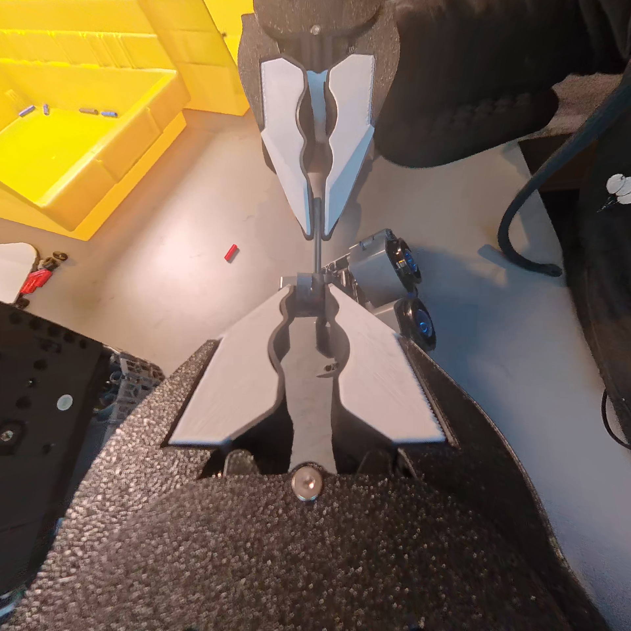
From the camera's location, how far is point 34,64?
1.052 feet

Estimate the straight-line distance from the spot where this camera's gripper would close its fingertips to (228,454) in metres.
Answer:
0.105

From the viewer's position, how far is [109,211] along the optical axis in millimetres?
265

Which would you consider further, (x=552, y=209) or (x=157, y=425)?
(x=552, y=209)

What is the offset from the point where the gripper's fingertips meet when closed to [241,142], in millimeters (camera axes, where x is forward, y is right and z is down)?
(146, -83, -181)

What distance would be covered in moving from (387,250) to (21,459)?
0.617 feet

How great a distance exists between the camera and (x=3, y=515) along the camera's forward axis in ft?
0.338

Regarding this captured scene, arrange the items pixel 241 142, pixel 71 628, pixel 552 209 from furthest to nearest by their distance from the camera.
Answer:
1. pixel 241 142
2. pixel 552 209
3. pixel 71 628

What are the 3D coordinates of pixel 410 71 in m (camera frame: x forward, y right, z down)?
(0.229, 0.082, -0.212)

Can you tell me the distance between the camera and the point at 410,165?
253 mm

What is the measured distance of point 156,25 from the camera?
0.833ft

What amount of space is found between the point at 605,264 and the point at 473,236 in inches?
3.14

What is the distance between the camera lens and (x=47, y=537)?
120 millimetres

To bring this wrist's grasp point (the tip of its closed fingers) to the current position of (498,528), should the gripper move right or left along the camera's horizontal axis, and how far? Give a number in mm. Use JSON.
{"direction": "right", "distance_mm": 34}

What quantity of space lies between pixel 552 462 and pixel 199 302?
25.3cm

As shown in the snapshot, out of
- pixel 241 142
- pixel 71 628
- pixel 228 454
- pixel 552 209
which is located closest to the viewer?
pixel 71 628

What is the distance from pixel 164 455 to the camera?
0.198 feet

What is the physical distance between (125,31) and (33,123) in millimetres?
219

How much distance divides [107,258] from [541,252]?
367mm

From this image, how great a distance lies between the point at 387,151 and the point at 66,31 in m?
0.360

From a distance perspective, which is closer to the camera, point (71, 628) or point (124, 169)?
point (71, 628)

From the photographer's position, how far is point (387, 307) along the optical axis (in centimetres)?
13.6

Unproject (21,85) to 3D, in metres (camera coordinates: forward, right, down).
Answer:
(0.354, -0.393, -0.307)

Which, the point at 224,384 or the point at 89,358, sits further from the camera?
the point at 89,358

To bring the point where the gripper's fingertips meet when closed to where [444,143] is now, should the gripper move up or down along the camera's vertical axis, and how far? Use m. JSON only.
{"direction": "up", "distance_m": 0.143}

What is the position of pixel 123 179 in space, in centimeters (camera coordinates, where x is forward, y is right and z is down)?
(26.6, -19.2, -13.6)

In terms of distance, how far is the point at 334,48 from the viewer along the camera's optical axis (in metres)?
0.154
